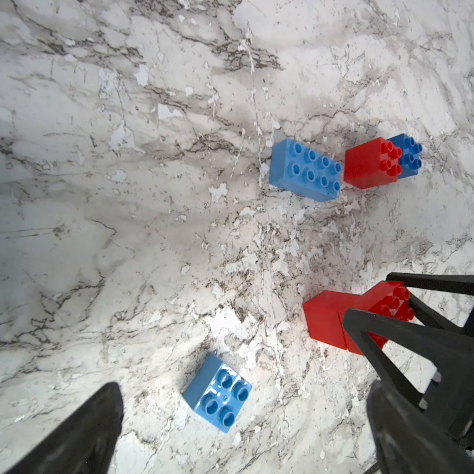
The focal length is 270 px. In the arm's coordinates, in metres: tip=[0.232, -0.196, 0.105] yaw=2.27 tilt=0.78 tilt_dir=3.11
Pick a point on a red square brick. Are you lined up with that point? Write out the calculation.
Red square brick: at (372, 163)
Spot straight below the gripper: (159, 335)
Error right in the picture ~ 0.186 m
Error up in the picture ~ 0.132 m
Picture right, in the arm's axes = (cos(yaw), sin(yaw)) = (cos(2.27), sin(2.27)) = (-0.644, 0.765)
Picture up, in the arm's axes = (-sin(yaw), cos(yaw)) = (-0.765, -0.644)
Move = error right * picture right + error up * picture up = 0.186 * (-0.644, 0.765) + 0.132 * (-0.765, -0.644) = (-0.221, 0.057) m
New position = tip + move = (0.232, -0.196) + (-0.221, 0.057) = (0.011, -0.139) m
Length of the move = sqrt((-0.221)**2 + 0.057**2) = 0.228 m
Lined up (within 0.02 m)? 0.228 >= 0.02, so no
